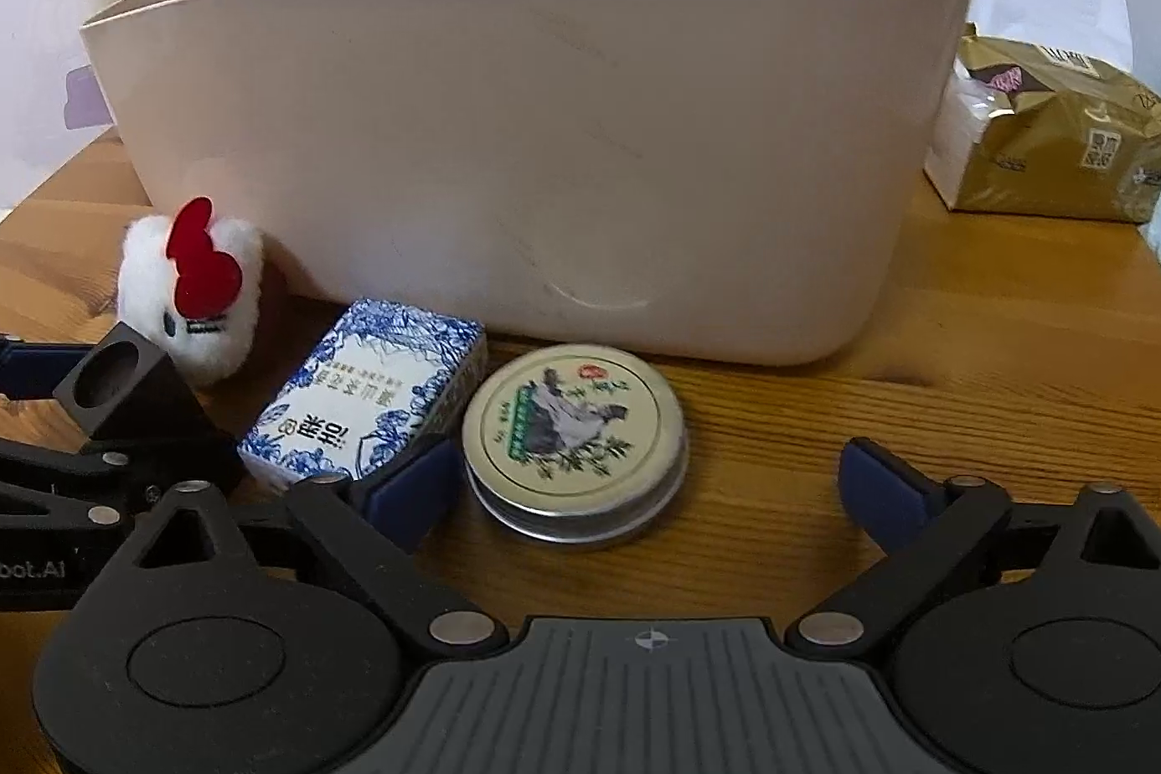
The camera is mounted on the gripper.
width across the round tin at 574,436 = 2.0 inches.
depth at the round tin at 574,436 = 5.5 inches.
